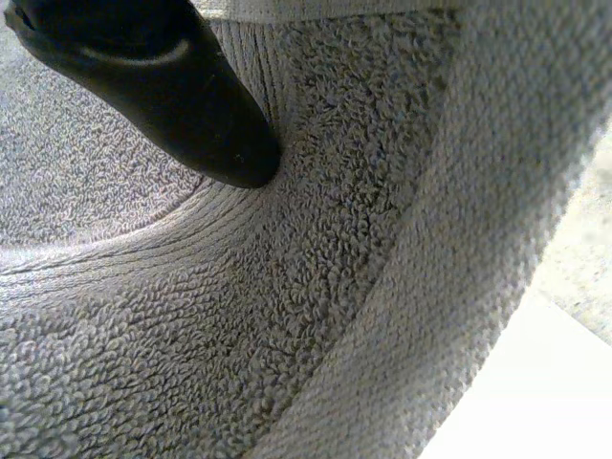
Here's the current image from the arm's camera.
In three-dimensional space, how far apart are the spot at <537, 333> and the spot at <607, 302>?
It's about 12.2 centimeters.
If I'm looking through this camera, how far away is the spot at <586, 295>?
It's about 46.1 centimeters away.
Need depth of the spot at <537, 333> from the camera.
I'd estimate 40.6 centimeters.
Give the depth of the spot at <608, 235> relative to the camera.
Maybe 44.2 centimeters.
